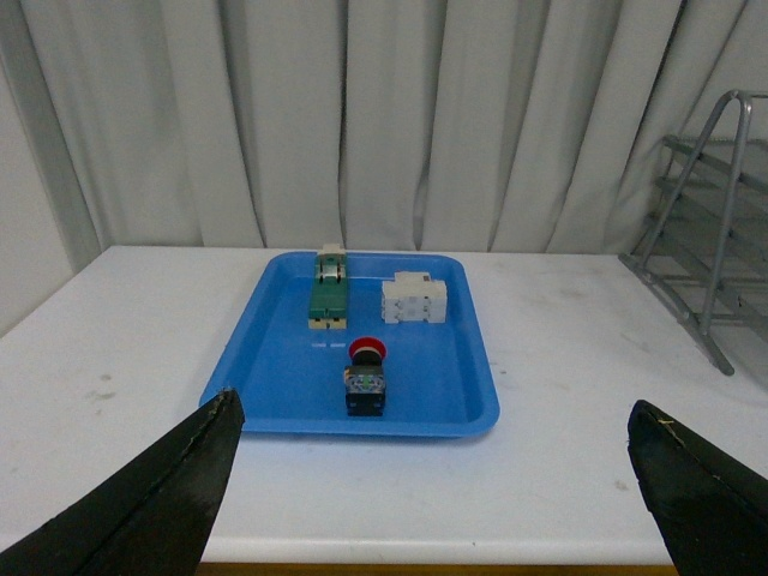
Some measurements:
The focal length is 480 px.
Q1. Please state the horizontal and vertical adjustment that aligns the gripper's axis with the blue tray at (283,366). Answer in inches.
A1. It's 4.5 inches left and 10.0 inches down in the gripper's frame.

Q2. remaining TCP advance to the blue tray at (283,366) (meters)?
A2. About 0.330 meters, forward only.

